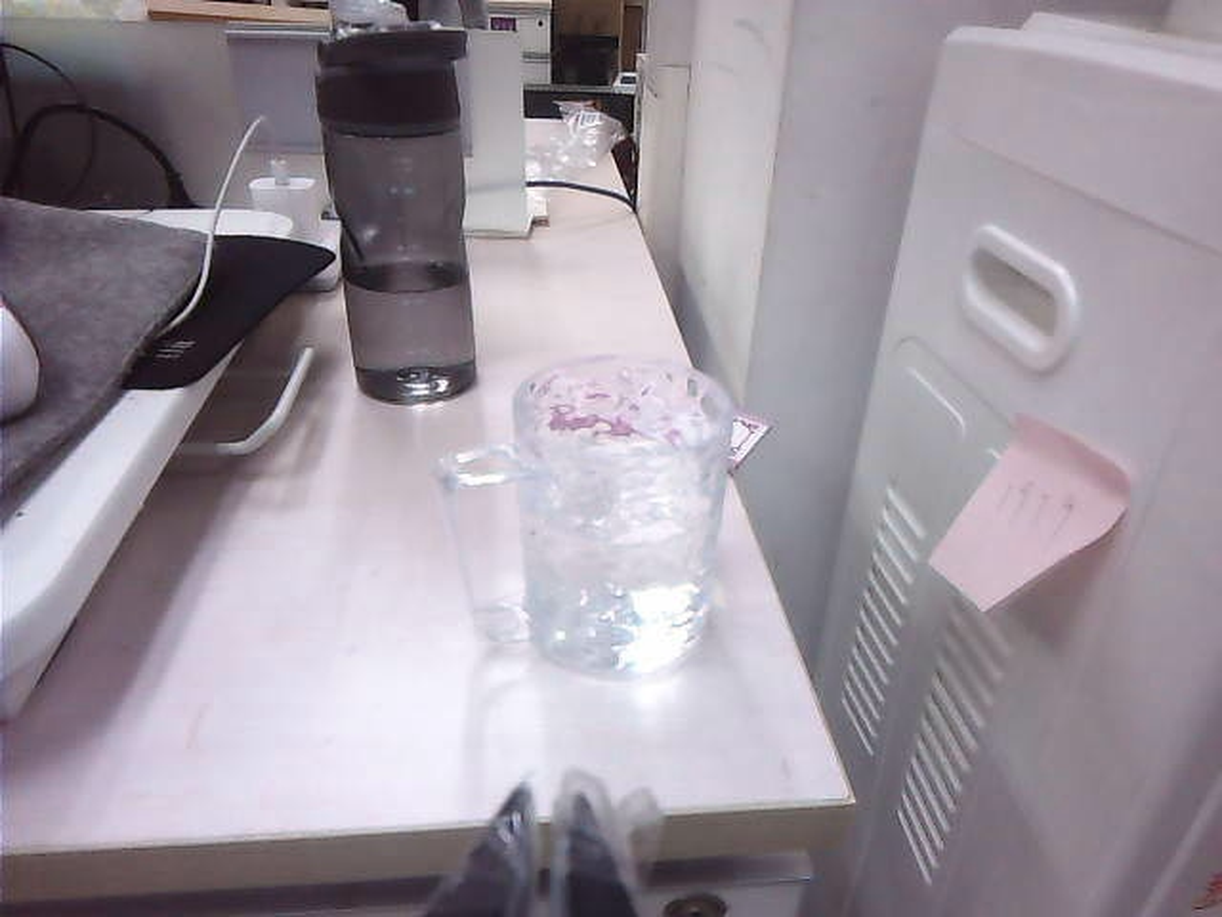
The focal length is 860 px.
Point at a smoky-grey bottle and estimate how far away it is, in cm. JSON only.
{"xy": [388, 90], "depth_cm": 41.9}
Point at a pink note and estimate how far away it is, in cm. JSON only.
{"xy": [1051, 497], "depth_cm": 33.6}
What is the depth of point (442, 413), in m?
0.494
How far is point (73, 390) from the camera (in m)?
0.354
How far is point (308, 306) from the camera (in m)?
0.623
